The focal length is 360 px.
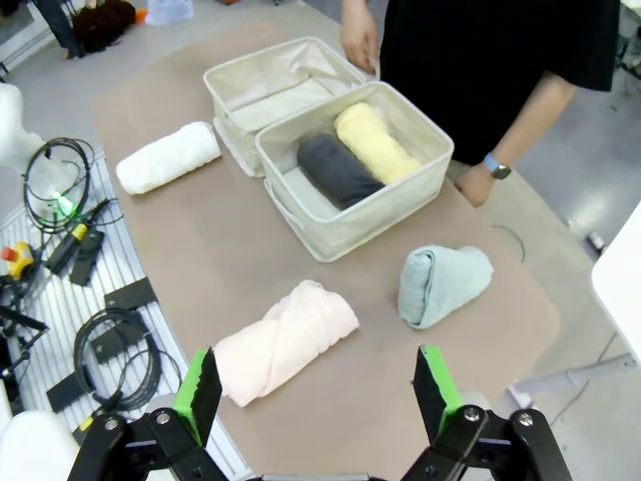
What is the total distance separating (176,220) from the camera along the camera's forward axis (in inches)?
26.61

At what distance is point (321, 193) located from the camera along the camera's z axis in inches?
27.01

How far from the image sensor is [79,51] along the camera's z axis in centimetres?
252.0

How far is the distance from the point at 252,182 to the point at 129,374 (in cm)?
49.2

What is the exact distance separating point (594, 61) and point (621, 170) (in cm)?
215.4

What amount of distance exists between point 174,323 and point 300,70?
0.622 meters

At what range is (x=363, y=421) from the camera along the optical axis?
0.520m

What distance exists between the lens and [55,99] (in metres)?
2.275

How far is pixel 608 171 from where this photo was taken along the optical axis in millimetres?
1838

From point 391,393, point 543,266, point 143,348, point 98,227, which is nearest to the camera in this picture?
point 391,393

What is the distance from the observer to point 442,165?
573mm

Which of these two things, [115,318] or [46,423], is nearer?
[46,423]

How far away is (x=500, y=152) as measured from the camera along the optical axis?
64.5cm

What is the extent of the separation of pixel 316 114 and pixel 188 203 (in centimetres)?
30.5

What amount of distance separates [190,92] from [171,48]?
2085mm

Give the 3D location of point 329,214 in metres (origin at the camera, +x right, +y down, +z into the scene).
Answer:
(0.015, -0.062, 0.666)

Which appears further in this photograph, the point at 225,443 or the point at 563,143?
the point at 563,143

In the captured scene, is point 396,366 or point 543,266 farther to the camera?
point 543,266

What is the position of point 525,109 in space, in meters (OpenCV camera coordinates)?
(0.394, -0.268, 0.589)

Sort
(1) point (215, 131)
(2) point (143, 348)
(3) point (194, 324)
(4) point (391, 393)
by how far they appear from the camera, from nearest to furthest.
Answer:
(4) point (391, 393) → (3) point (194, 324) → (2) point (143, 348) → (1) point (215, 131)

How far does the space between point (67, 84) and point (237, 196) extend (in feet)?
9.528

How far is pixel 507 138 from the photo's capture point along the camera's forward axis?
627 mm

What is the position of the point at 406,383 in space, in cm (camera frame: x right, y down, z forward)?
(13.6, 21.4, 54.3)
